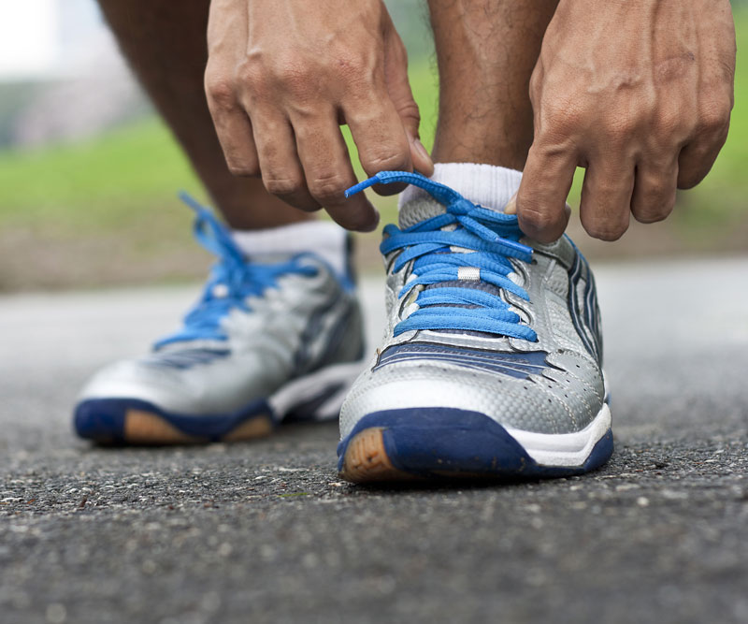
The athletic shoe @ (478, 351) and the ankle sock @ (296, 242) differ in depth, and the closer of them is the athletic shoe.
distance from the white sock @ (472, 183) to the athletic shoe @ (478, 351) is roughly 98 mm
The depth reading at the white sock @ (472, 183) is 649 mm.
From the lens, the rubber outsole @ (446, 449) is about 540 mm away.
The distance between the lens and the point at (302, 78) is 604 mm.
